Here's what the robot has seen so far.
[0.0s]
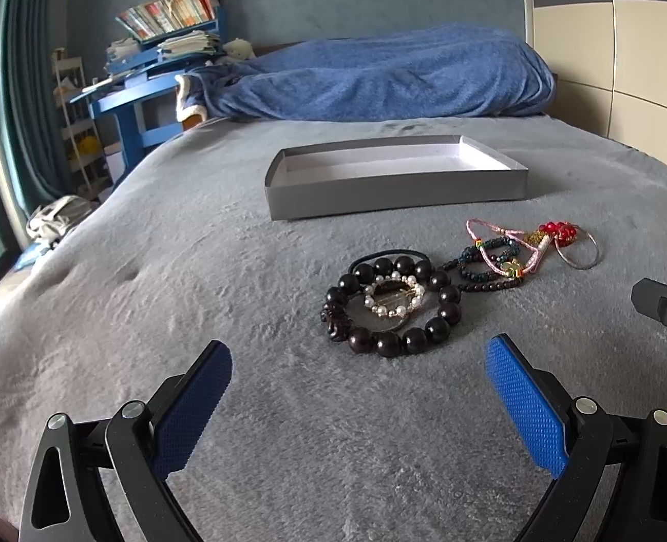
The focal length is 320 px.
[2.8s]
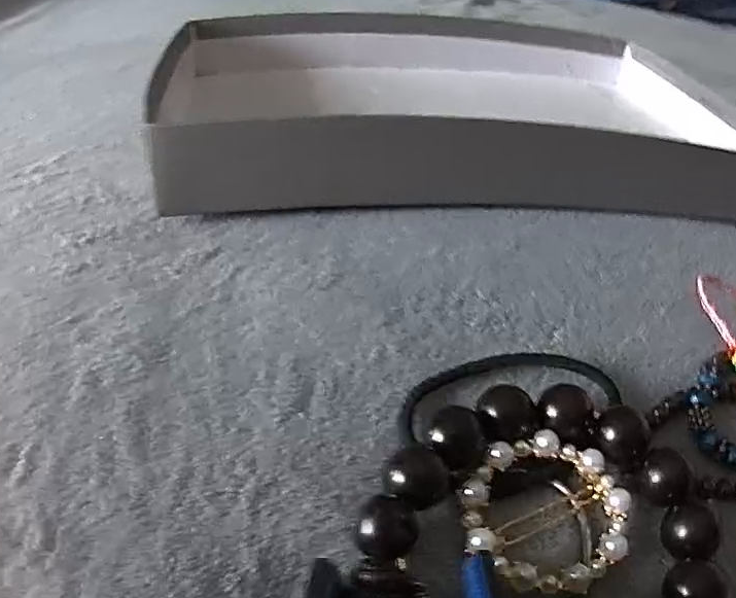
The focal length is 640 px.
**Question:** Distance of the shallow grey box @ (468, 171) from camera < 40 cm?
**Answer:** yes

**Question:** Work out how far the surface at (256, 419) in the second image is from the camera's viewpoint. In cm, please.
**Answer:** roughly 15.1 cm

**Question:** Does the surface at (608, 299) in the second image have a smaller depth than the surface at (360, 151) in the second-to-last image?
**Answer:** yes

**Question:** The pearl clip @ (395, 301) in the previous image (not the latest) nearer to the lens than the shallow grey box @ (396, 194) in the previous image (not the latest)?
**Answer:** yes

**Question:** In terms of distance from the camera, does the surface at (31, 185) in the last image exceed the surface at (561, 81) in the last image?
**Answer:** no

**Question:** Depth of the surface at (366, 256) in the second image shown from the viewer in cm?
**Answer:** roughly 21.0 cm

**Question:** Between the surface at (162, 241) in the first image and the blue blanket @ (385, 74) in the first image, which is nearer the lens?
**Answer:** the surface at (162, 241) in the first image

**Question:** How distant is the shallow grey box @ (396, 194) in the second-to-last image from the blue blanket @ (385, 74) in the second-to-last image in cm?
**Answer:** roughly 86.1 cm

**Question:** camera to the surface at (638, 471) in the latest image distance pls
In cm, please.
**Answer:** roughly 13.6 cm

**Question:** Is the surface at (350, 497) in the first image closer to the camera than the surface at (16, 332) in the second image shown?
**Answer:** yes

